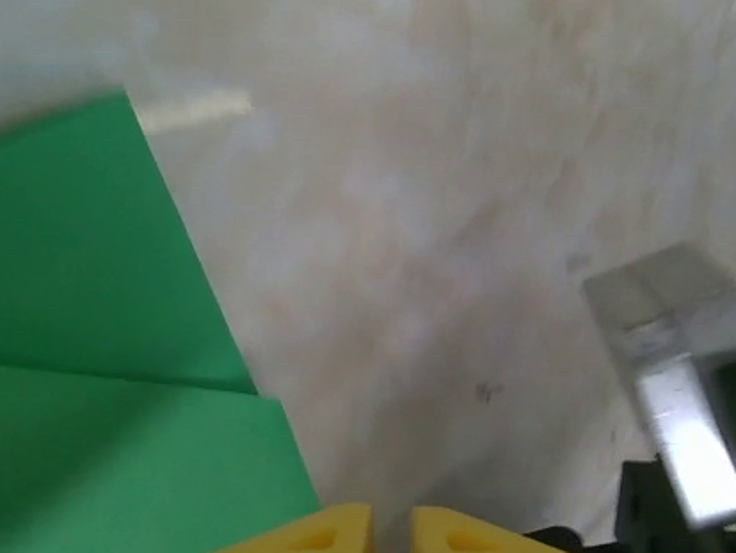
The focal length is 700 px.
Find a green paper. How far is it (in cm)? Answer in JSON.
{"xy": [34, 249], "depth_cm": 10.5}
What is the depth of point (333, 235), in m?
0.146
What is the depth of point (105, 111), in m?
0.110
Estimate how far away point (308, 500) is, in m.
0.150
